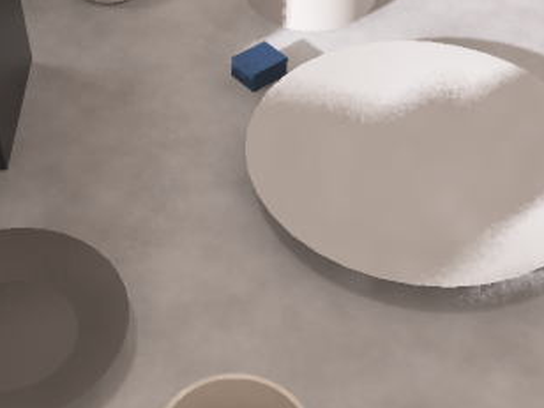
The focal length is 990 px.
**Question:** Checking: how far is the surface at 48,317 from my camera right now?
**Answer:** Estimated at 61.1 cm.

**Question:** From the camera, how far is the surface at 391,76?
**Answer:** 77.2 cm from the camera.

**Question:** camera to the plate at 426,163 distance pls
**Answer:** 71.6 cm.

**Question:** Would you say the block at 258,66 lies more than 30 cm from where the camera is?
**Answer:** yes

